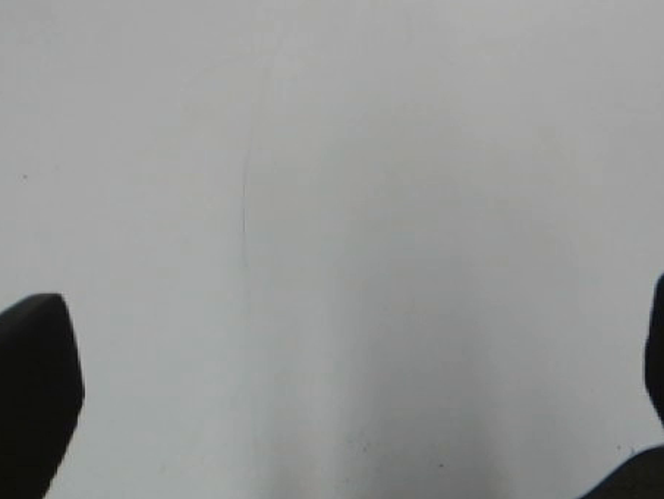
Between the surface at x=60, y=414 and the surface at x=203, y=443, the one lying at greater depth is the surface at x=203, y=443.
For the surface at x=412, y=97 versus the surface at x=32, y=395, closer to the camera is the surface at x=32, y=395.
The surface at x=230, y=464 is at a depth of 0.33 m.
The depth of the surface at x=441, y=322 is 0.35 m.
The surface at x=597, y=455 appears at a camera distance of 0.32 m.
